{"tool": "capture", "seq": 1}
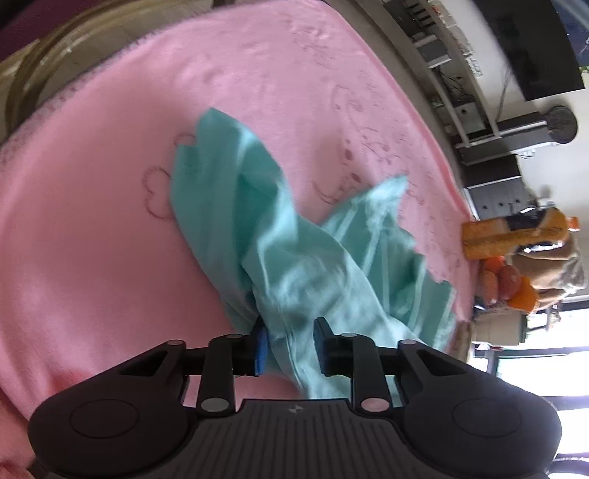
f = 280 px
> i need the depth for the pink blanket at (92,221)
around 13.0 centimetres
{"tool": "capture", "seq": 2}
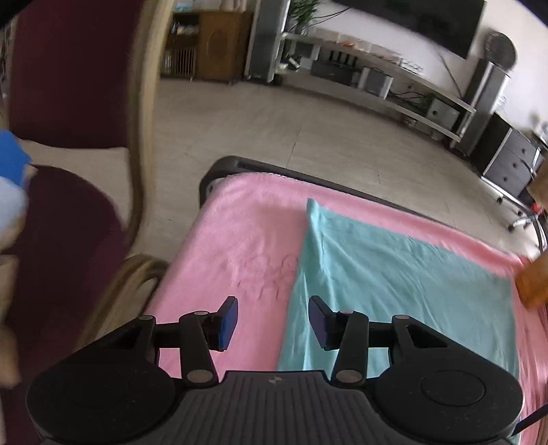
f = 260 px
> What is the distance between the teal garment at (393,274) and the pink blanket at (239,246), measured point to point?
around 18.1 centimetres
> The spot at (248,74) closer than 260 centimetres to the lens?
yes
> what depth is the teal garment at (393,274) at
around 28.0 centimetres
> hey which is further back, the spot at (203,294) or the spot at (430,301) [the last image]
the spot at (430,301)
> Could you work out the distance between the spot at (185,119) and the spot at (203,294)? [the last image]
around 132.1 centimetres
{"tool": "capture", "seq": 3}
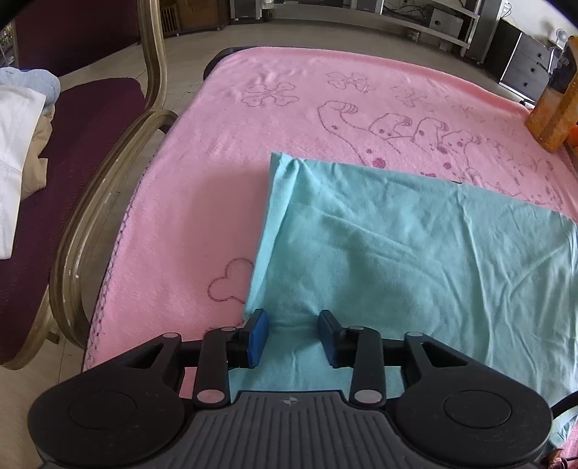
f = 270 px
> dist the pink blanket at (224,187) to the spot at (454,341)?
around 21.0 centimetres
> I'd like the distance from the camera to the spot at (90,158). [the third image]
around 19.0 centimetres
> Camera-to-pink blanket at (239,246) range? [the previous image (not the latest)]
around 26.9 centimetres
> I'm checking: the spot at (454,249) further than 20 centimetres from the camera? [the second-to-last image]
yes
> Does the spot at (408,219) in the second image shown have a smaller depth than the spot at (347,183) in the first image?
no
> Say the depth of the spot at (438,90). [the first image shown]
around 167.2 centimetres
